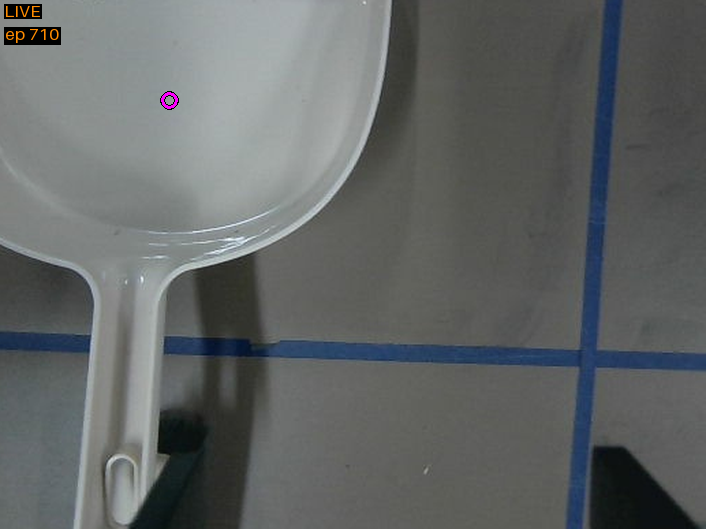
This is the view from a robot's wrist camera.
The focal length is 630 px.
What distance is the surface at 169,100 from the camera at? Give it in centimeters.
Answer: Approx. 33.9 centimetres
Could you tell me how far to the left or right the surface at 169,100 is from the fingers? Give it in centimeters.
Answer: 10.9 centimetres to the left
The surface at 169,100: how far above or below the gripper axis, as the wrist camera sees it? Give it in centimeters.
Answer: 11.2 centimetres up
